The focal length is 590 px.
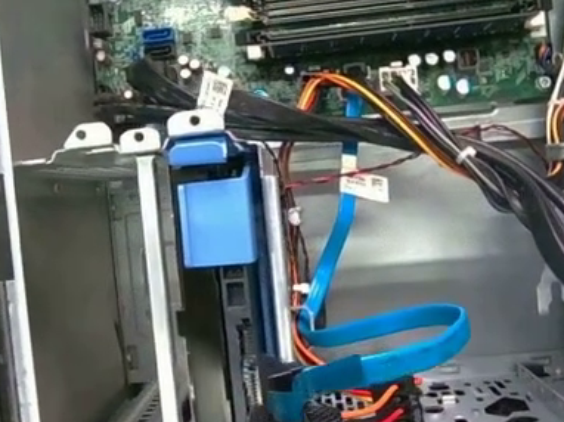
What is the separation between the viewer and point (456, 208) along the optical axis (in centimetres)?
33.5

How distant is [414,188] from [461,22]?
9.4cm

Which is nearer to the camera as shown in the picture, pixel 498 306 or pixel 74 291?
pixel 74 291

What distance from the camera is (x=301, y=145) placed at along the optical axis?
32.9 cm

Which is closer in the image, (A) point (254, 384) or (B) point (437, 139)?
(A) point (254, 384)

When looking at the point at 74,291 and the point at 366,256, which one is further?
the point at 366,256

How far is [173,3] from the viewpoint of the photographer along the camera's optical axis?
0.32 meters

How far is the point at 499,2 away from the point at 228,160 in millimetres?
201

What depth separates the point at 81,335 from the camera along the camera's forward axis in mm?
266

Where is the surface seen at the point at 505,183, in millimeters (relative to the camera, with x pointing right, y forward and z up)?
(97, 259, 12)

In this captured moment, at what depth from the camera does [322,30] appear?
308 millimetres

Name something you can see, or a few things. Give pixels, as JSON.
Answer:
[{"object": "blue data cable", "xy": [391, 363]}, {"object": "power plug", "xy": [360, 413]}]

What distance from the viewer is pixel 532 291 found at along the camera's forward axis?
1.096 feet

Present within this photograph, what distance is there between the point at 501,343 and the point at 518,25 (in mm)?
172

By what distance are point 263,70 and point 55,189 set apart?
0.13 metres

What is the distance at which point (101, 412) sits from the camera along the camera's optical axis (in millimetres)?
278

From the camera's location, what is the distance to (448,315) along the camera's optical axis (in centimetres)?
20.1

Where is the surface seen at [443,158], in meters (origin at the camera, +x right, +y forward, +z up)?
(0.071, 0.263, 0.023)
